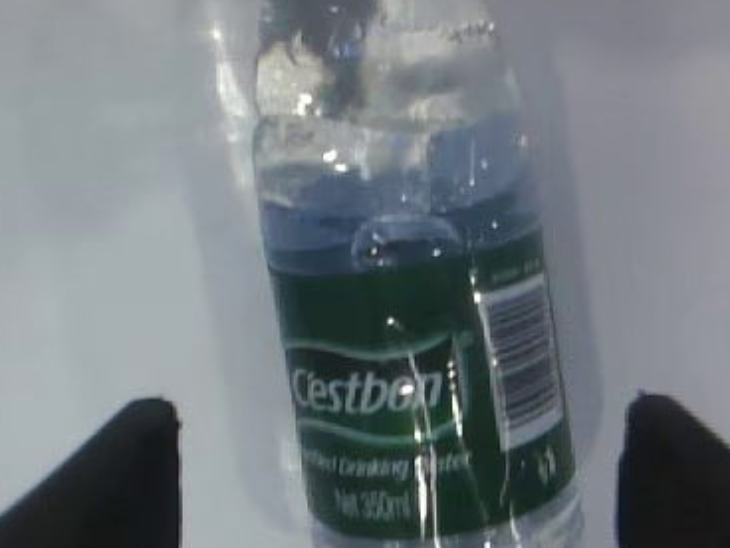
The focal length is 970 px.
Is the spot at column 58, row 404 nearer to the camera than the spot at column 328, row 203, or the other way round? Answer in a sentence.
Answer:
Out of the spot at column 328, row 203 and the spot at column 58, row 404, closest to the camera is the spot at column 328, row 203.
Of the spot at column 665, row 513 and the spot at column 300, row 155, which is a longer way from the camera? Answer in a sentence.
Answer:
Depth comparison of the spot at column 665, row 513 and the spot at column 300, row 155: the farther is the spot at column 300, row 155.
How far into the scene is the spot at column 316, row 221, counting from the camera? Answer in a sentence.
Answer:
The distance between the lens and the spot at column 316, row 221 is 0.188 m.
